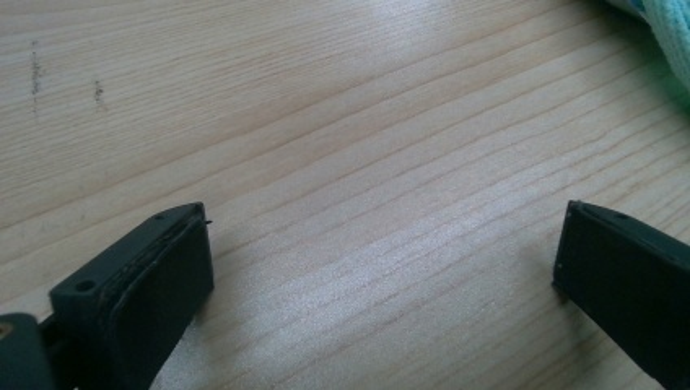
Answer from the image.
Of point x=75, y=52 and point x=327, y=163, which one is farther from the camera?
(A) point x=327, y=163
(B) point x=75, y=52
B
Length of the straight line joining point x=75, y=52 and point x=327, y=163?
(A) 4.4 inches
(B) 3.2 inches
(C) 6.2 inches
A
what is distance of point x=187, y=135 to the camera
(A) 9.1 inches
(B) 4.7 inches
B
Let me know the depth of point x=339, y=82.
(A) 5.1 inches
(B) 10.9 inches
(C) 23.5 inches
(D) 50.8 inches
A
